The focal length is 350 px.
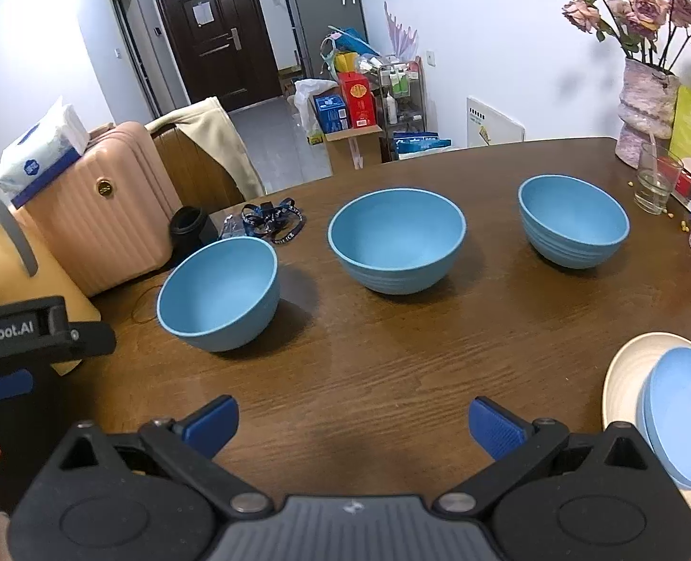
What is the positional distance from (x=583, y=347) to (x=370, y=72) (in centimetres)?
189.0

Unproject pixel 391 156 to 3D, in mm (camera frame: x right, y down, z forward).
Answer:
(270, -749, 2028)

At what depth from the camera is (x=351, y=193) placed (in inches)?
22.59

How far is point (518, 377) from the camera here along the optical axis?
11.72 inches

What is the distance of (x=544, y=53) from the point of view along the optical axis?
0.790 metres

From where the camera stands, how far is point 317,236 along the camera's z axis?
0.505 m

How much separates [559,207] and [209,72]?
15.134ft

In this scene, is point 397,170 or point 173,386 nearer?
point 173,386

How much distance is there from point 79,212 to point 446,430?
0.551 metres

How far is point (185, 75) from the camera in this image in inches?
142.17

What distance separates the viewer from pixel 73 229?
41.9 cm

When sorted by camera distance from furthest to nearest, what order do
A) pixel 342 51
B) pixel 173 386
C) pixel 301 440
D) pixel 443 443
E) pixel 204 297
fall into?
1. pixel 342 51
2. pixel 204 297
3. pixel 173 386
4. pixel 301 440
5. pixel 443 443

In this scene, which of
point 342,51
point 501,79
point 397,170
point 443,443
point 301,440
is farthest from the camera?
point 342,51

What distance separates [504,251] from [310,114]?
6.298 ft

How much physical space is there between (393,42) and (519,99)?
1306mm

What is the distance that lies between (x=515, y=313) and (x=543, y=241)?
8.9 cm

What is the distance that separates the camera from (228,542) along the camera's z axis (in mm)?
41

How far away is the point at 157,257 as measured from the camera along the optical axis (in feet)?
1.634

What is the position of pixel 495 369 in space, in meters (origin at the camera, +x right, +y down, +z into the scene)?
(0.144, 0.083, 0.309)

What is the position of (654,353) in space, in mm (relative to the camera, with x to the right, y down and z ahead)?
(323, 66, 259)

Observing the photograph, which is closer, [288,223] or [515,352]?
[515,352]

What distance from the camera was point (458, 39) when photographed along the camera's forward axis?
1.225 metres

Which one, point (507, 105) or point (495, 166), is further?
point (507, 105)
